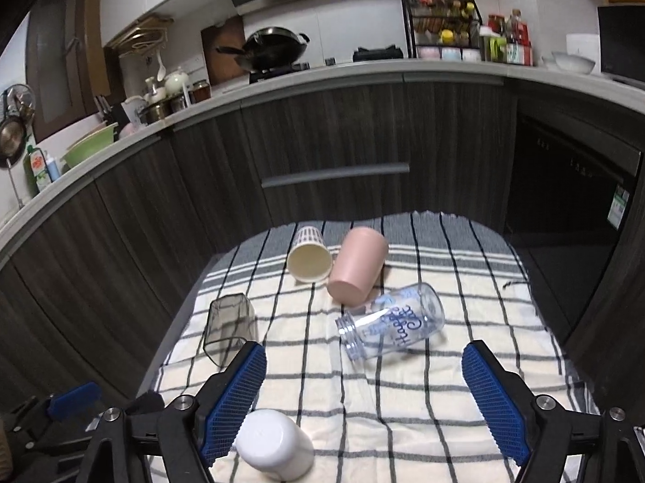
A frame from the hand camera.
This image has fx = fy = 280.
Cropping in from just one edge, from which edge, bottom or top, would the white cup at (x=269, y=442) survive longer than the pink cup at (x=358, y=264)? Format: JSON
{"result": "top"}
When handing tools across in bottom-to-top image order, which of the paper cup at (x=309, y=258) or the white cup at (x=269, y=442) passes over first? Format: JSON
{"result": "the white cup"}
